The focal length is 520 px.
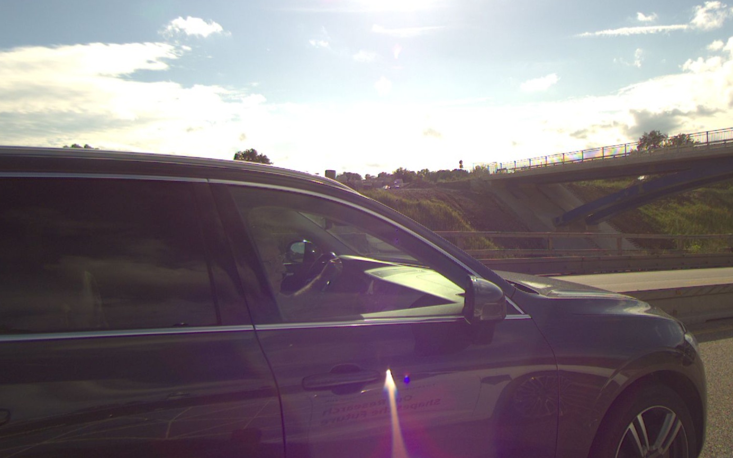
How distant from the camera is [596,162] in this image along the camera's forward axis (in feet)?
159

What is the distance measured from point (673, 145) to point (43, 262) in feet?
158

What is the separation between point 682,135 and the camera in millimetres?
40799

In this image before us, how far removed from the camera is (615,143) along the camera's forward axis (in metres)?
46.6

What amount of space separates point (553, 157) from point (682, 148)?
14.3 meters

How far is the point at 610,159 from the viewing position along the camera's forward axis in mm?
46854

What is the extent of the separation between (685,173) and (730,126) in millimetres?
6466

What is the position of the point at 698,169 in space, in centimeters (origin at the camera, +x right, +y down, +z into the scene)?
(2800, -480, 4205)

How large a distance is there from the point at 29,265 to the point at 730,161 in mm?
48696

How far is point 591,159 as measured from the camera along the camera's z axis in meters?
48.8

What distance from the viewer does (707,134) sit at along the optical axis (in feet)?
127

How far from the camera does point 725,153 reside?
1579 inches

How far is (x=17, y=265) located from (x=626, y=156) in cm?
5024

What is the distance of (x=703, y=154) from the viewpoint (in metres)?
41.5

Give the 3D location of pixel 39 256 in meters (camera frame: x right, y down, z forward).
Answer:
(-1.34, 0.10, 2.24)

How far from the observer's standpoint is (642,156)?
4389 centimetres

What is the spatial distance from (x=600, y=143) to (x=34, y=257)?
171 feet

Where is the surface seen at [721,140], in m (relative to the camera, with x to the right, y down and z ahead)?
(29.03, -6.95, 40.60)
